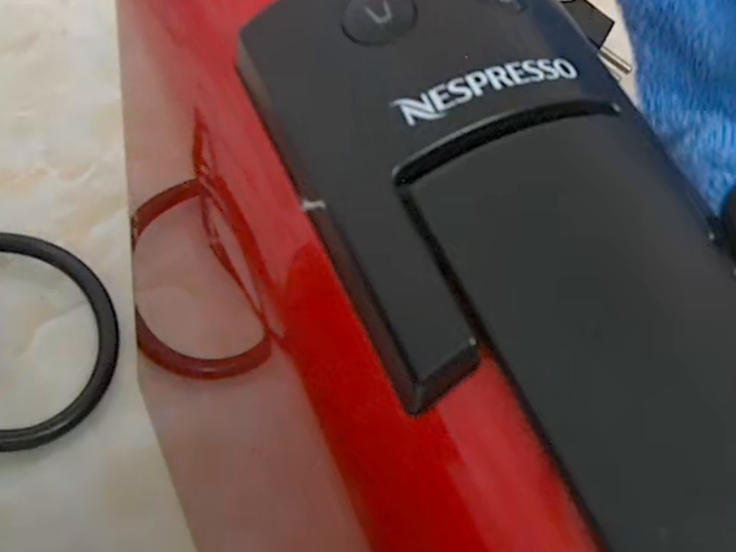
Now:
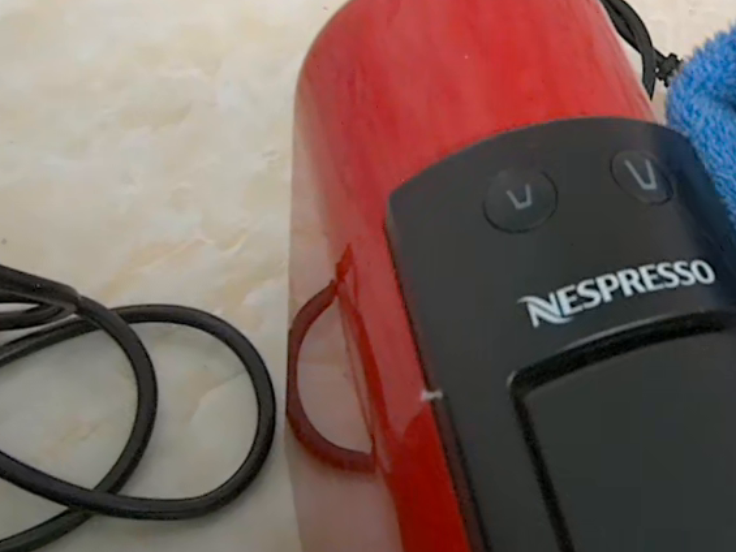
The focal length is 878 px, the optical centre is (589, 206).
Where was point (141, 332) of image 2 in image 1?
out of view
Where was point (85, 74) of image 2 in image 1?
out of view
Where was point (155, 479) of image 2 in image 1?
out of view
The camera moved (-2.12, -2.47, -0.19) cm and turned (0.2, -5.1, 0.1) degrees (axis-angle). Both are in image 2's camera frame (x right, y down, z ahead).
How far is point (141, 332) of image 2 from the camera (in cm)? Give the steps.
Same point in image 1: out of view, so can't triangulate
Depth by eye ≈ 33.3 cm
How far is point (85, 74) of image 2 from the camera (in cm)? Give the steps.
Same point in image 1: out of view, so can't triangulate
Depth by eye ≈ 39.5 cm
